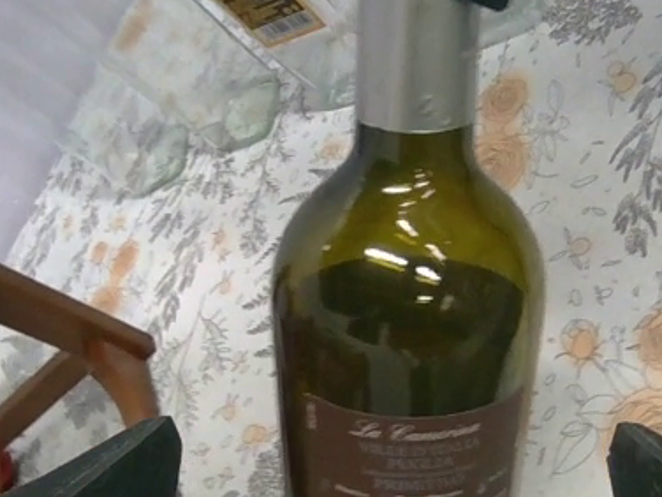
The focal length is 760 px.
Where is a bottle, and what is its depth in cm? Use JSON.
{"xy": [407, 298], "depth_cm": 17.1}
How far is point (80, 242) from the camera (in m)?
0.604
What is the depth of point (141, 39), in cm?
56.5
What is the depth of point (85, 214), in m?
0.619
